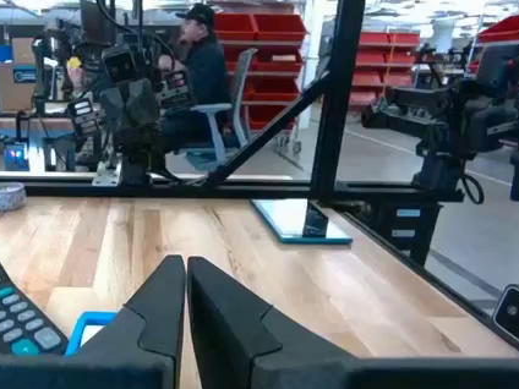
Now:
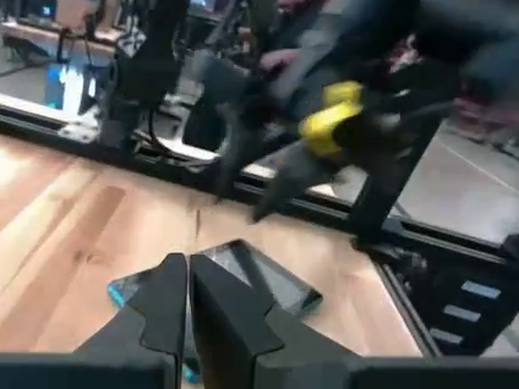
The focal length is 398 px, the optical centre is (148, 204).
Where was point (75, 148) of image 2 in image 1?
[108, 192]
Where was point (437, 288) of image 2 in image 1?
[382, 220]
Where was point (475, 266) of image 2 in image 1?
[400, 198]
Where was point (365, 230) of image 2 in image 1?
[323, 195]
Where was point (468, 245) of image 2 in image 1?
[392, 187]
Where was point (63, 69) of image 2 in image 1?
[24, 147]
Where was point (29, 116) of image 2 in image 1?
[65, 179]
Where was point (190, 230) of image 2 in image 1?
[214, 220]
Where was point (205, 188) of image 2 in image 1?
[207, 196]
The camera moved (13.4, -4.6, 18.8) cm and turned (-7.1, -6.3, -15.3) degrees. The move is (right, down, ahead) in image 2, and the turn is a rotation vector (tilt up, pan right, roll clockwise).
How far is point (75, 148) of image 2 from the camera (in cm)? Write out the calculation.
Same point in image 1: (108, 192)
Lens distortion: small
Corrected for the turn = (108, 192) rotated by (7.1, 6.3, 15.3) degrees = (162, 138)
Disparity in x = 162 - 75 = 87 px
Pixels from centre = 162 - 148 = 14 px
Depth = (focal length * move right - pixels from centre * move ahead) / disparity = (398 * 13.4 - 14 * 18.8) / 87 = (5333.2 - 263.2) / 87 = 5070 / 87 = 58.3 cm
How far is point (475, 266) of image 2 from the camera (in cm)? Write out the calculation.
Same point in image 1: (400, 198)
Lens distortion: too large to triangulate
Depth by eye ≈ 54.9 cm
